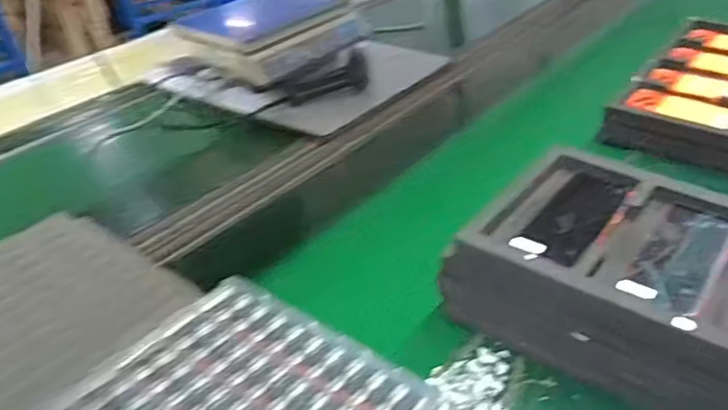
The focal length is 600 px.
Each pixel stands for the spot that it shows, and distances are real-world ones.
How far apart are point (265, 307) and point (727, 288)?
18.43 inches

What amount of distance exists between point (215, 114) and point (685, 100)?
0.835 meters

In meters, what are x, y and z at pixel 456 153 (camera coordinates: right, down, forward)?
(0.167, -0.090, 1.052)

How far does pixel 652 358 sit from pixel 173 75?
1067mm

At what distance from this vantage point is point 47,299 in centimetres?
74.2

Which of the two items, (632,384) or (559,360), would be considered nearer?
(632,384)

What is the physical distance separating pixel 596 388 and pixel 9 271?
0.676 m

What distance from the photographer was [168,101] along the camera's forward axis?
51.10 inches

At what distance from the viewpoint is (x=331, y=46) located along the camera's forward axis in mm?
1374

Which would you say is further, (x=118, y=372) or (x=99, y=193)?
(x=99, y=193)

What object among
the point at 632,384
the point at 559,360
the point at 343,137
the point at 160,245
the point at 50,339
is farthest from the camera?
the point at 343,137

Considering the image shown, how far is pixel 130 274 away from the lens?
0.748 m

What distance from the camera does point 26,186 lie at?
4.575 feet

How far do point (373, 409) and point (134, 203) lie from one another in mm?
1138

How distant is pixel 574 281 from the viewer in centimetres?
51.6

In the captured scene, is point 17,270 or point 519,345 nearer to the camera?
point 519,345

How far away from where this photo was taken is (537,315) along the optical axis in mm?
567

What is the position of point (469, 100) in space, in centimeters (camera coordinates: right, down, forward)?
(36.1, -34.9, 201.6)

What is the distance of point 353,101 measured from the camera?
46.91 inches

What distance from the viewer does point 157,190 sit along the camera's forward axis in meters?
1.548

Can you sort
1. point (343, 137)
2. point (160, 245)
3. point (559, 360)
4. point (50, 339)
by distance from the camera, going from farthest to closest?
point (343, 137), point (160, 245), point (50, 339), point (559, 360)

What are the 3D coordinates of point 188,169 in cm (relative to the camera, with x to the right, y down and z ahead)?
(-41.2, -8.1, 156.7)

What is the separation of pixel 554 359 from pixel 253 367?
30.0 cm
